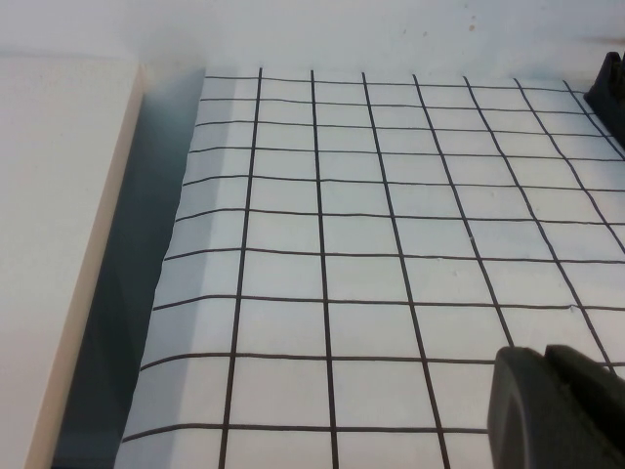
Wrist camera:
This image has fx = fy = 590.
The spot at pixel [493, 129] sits 57.2 centimetres from the camera.
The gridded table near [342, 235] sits 43.6 centimetres from the camera.
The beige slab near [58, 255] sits 38.2 centimetres from the camera.
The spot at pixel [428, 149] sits 53.5 centimetres from the camera.
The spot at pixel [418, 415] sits 33.7 centimetres from the camera.
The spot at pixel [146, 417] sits 32.4 centimetres from the camera.
